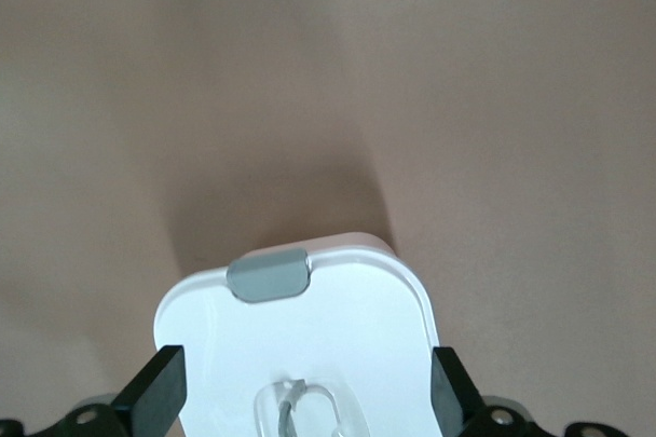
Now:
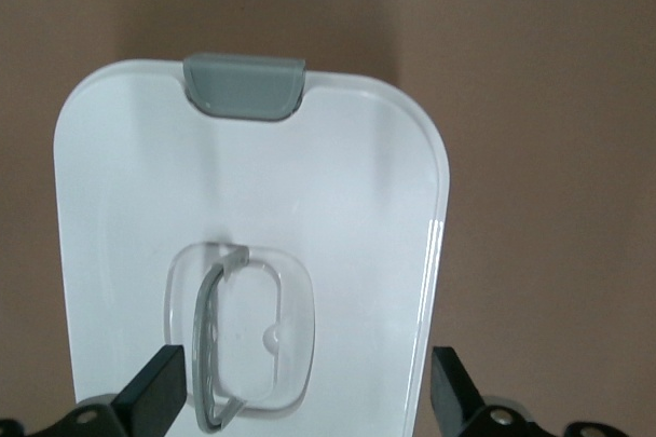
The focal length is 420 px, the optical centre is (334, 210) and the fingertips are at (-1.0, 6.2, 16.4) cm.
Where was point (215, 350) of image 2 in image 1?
out of view
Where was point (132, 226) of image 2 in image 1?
[220, 383]
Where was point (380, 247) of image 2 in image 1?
[394, 360]
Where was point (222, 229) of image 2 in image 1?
[282, 372]
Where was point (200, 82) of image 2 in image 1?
[240, 286]
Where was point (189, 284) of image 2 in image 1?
[269, 413]
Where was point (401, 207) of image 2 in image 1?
[401, 331]
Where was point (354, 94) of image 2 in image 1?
[344, 266]
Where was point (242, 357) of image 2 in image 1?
out of view
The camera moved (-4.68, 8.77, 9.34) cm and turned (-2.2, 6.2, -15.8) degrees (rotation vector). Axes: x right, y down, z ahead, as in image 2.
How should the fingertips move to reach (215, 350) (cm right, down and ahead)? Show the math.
In image 1: out of view, so can't triangulate
Estimated depth ~ 27.1 cm
Right of the camera = (x - centre x) * depth / focal length = (215 - 334) * 27.1 / 420 = -7.7 cm
Down from the camera = (y - centre y) * depth / focal length = (350 - 210) * 27.1 / 420 = 9.0 cm
From the fingertips = (right, down, depth) - fingertips = (-7.7, 9.0, 27.1) - (-1.0, 6.2, 16.4) = (-6.7, 2.8, 10.7) cm
Would the fingertips close on that exact spot? no
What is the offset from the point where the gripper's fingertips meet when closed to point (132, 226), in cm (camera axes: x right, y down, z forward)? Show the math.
In image 1: (220, 383)
Lens distortion: small
With the camera's turn undone = (220, 383) rotated by (2.2, -6.2, 15.8) degrees = (129, 327)
Shift in y = 327 - 226 = 101 px
Pixels from centre = 327 - 210 = 117 px
Depth = (focal length * move down - pixels from centre * move ahead) / shift = (420 * 8.77 - 117 * 9.34) / 101 = (3683.4 - 1092.78) / 101 = 2590.62 / 101 = 25.6 cm
Right of the camera ~ -12.5 cm
Down from the camera ~ 0.9 cm
From the fingertips = (right, down, depth) - fingertips = (-12.5, 0.9, 25.6) - (-1.0, 6.2, 16.4) = (-11.5, -5.3, 9.2) cm
Would the fingertips close on that exact spot? no
